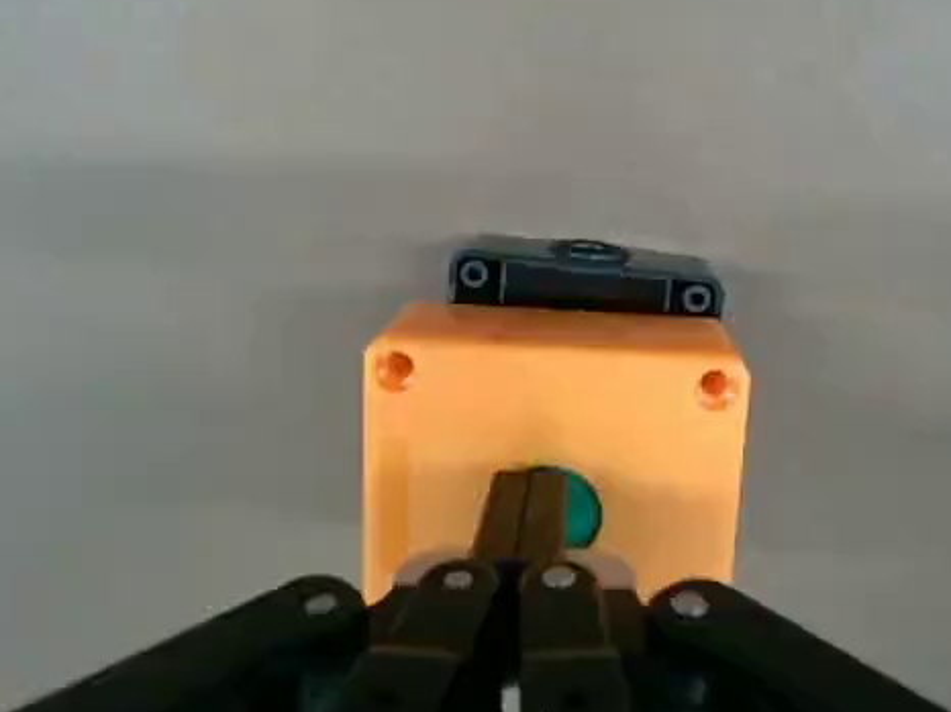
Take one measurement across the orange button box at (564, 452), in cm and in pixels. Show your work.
Real span ~ 7.7 cm
Opposite edges: (362, 452), (743, 452)
Span in pixels = 743 - 362 = 381 px
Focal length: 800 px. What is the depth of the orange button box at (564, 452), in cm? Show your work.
Depth = focal length * real span / span in pixels = 800 * 7.7 / 381 = 16.2 cm
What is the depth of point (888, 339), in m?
0.23
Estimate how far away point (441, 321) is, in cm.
17.6
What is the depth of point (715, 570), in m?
0.16
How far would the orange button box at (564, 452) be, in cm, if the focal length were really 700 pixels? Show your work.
Depth = focal length * real span / span in pixels = 700 * 7.7 / 381 = 14.1 cm
